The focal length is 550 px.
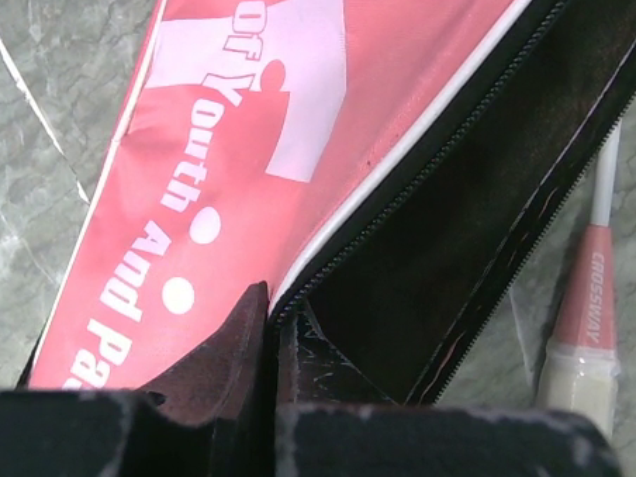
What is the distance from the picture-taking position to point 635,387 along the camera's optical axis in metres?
0.217

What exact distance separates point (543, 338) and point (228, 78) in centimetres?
15.6

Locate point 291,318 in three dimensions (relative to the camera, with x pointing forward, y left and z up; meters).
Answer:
(0.117, 0.006, -0.017)

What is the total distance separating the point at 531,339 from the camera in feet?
0.720

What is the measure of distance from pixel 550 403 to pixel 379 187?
0.437 ft

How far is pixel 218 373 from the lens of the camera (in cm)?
8.7

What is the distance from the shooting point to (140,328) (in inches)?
7.30

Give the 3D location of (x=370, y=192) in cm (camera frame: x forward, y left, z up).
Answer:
(11.7, -1.1, 1.0)

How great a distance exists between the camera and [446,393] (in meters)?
0.220

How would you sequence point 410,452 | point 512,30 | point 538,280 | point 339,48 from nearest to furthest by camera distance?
point 410,452 < point 512,30 < point 339,48 < point 538,280

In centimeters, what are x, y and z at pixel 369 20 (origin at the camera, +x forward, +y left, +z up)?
(15.5, -1.4, 6.1)

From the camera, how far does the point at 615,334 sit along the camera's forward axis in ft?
0.651

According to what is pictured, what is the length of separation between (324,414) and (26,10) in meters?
0.260

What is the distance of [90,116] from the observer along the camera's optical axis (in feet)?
0.754

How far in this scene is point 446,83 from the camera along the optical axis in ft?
0.381

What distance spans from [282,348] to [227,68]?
12.7cm

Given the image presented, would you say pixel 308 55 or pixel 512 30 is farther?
pixel 308 55

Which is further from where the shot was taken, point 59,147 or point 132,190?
point 59,147

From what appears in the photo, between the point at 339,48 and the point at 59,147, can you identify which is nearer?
the point at 339,48

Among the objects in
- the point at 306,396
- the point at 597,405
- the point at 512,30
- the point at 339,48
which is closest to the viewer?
the point at 306,396

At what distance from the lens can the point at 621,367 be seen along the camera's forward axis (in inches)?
8.57

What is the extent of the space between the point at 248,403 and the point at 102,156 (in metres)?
0.182
